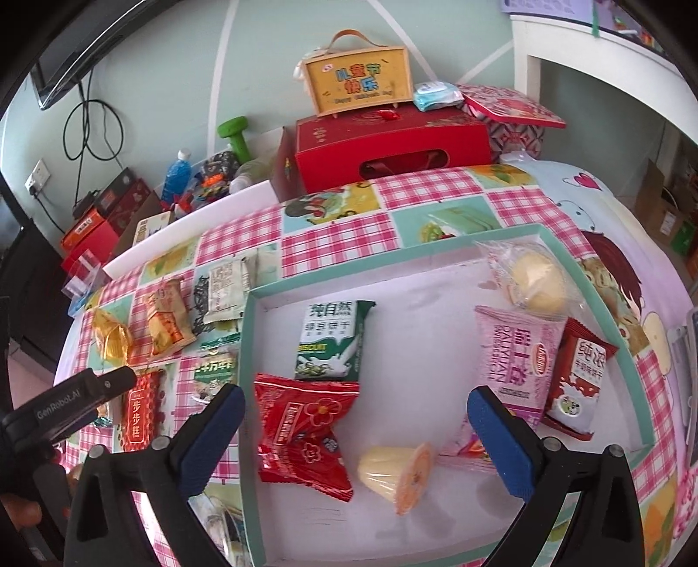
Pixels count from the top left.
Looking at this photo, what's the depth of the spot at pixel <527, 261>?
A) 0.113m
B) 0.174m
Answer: B
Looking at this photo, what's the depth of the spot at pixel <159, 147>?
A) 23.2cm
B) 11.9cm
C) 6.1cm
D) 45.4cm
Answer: D
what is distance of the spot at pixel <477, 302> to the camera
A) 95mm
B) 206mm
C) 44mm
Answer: B
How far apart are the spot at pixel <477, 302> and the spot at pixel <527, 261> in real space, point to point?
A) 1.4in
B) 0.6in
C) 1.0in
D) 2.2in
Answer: D
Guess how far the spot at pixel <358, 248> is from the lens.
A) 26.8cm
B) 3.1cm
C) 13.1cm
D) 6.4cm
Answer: A
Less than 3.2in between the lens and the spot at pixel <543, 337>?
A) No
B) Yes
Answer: A
